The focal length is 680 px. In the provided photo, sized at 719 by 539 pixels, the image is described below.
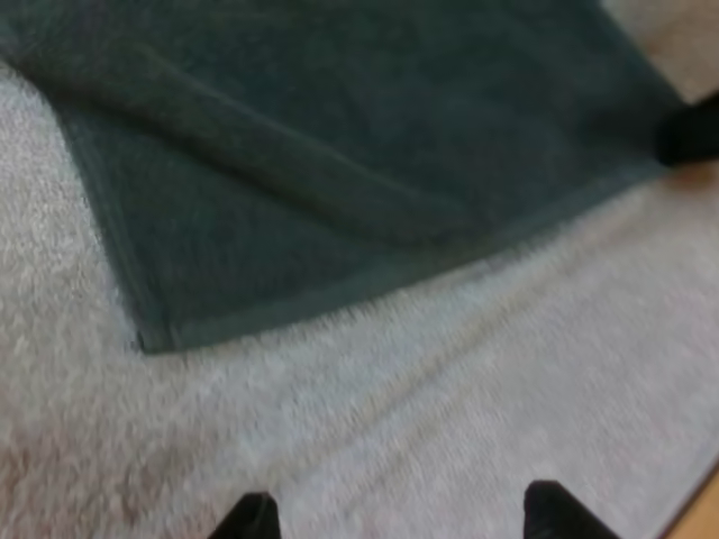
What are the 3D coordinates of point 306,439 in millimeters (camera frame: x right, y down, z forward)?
(-25, 58, 251)

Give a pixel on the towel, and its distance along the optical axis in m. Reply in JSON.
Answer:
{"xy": [338, 147], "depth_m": 0.269}

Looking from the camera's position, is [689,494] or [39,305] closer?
[39,305]

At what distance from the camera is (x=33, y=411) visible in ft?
0.72

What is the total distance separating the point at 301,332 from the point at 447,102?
12.0cm

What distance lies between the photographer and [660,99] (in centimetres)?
35.6

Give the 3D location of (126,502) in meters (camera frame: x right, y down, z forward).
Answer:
(-0.081, 0.072, 0.225)

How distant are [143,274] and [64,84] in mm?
70

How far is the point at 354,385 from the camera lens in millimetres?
261

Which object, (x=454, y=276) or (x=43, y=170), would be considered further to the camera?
(x=454, y=276)

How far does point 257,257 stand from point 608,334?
16.8cm

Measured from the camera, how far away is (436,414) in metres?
0.27

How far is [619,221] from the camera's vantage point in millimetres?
331

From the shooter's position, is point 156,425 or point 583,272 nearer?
point 156,425

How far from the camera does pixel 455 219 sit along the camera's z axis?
28.6 centimetres

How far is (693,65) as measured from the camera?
37.4 cm

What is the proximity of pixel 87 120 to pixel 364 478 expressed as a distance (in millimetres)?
162

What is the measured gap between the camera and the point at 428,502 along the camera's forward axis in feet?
0.87
